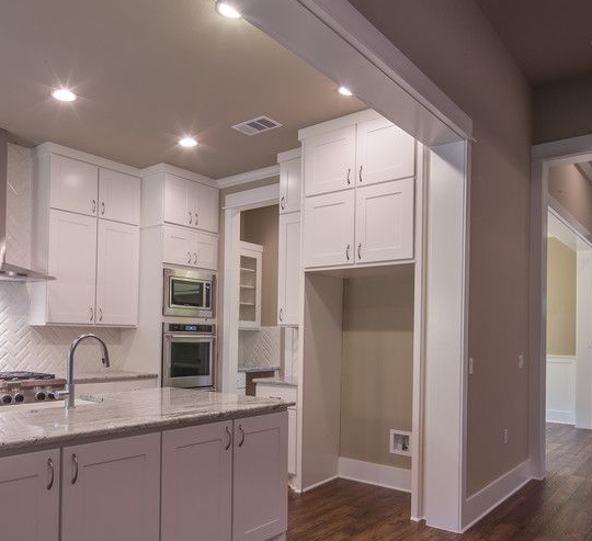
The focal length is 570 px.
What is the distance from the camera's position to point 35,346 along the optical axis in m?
4.83

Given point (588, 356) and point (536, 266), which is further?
point (588, 356)

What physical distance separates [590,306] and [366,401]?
4.29 m

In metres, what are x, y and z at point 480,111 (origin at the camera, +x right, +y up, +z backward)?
(1.17, 1.02, -3.87)

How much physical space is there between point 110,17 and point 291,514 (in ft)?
10.4

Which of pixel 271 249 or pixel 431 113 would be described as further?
pixel 271 249

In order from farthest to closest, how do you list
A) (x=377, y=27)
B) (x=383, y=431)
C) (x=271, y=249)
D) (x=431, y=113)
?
(x=271, y=249)
(x=383, y=431)
(x=431, y=113)
(x=377, y=27)

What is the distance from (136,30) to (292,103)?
51.6 inches

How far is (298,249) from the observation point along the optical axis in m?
4.91

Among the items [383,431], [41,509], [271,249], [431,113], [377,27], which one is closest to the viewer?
[41,509]

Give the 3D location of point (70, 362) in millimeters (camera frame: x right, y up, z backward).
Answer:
(-1054, -431, -2568)

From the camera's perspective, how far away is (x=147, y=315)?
532 cm

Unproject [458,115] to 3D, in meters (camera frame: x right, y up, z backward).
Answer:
(0.92, 0.88, -3.43)

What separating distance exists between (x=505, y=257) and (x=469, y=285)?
83cm

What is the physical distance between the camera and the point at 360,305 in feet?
15.7

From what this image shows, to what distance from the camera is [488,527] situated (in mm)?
3682

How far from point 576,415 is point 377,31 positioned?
6.80 meters

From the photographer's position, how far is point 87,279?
4951 mm

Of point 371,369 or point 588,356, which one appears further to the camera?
point 588,356

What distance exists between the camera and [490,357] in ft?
13.4

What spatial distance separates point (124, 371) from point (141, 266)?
3.36 ft

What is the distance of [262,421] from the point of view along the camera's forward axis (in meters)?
2.92

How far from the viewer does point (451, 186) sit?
3.70 metres
